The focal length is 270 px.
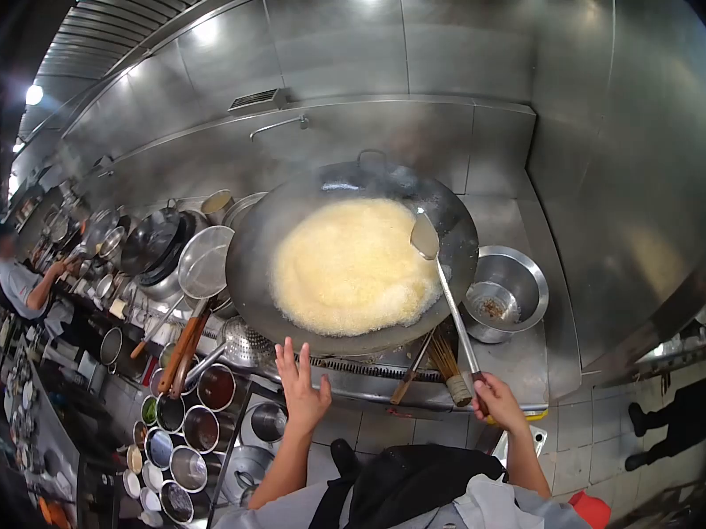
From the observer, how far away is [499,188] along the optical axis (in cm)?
108.4

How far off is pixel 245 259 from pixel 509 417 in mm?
731

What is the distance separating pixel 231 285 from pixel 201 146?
1.156m

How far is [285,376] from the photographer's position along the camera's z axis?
48.3cm

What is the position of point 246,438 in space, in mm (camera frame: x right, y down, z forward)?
(-528, 860, 1067)

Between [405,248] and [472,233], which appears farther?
[405,248]

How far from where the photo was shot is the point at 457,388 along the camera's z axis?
2.110ft

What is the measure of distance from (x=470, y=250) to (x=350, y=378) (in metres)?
0.497

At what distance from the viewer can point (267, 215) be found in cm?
76.4

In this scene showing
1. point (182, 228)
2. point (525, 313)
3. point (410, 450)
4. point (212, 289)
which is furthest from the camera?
point (182, 228)

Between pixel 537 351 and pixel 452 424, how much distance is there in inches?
21.75

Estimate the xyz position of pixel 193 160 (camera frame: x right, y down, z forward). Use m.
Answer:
(-1.019, -0.657, 1.424)

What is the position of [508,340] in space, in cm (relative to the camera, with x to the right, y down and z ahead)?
(48.9, 24.2, 73.7)

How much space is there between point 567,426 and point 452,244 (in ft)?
4.759

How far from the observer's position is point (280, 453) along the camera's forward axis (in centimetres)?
39.9

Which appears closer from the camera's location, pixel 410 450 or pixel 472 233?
pixel 410 450

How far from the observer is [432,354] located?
77.4 cm

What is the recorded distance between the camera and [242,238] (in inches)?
29.50

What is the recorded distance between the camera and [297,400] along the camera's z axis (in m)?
0.448

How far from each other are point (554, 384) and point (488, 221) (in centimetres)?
73.1

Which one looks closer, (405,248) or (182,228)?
(405,248)

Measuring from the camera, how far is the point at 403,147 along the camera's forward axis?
83.0cm

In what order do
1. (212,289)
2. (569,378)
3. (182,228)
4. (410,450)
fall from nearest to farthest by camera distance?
(410,450), (569,378), (212,289), (182,228)
